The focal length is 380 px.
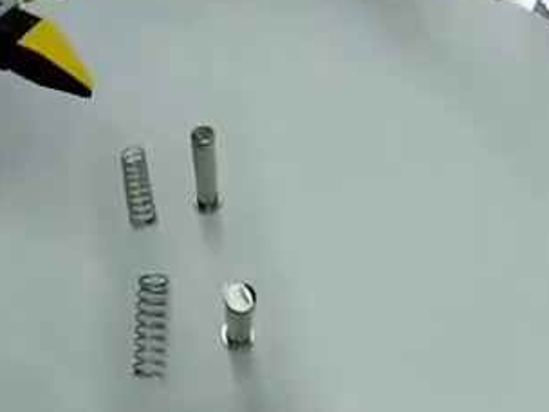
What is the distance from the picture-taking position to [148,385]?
0.163 meters

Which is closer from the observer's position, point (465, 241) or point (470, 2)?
point (465, 241)

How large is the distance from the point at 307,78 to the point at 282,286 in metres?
0.184

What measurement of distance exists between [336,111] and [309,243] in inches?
4.70

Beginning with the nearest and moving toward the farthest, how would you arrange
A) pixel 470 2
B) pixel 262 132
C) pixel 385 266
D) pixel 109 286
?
1. pixel 109 286
2. pixel 385 266
3. pixel 262 132
4. pixel 470 2

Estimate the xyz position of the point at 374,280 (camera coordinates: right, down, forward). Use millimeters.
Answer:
(57, 41, 209)

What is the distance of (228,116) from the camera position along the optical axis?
27.0 centimetres

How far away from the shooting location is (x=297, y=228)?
22.2 cm

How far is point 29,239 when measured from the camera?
0.201 metres

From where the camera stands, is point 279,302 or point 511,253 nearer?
point 279,302

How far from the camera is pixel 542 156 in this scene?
307 millimetres

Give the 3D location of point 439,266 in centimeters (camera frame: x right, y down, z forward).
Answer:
(10.3, 3.3, 22.0)

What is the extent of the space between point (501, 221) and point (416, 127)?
0.097 meters

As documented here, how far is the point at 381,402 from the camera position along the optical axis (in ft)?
0.558

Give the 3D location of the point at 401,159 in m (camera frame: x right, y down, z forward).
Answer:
(0.091, -0.036, 0.266)

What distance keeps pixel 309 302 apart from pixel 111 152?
0.535 ft

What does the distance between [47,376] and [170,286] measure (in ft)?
0.273

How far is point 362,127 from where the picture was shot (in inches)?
10.97

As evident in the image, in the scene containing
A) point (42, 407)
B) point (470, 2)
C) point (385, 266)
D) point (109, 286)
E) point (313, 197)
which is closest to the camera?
point (42, 407)

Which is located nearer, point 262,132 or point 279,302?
point 279,302

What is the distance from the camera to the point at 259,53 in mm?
320

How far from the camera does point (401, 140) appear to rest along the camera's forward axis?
0.912 ft

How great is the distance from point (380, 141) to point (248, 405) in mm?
201
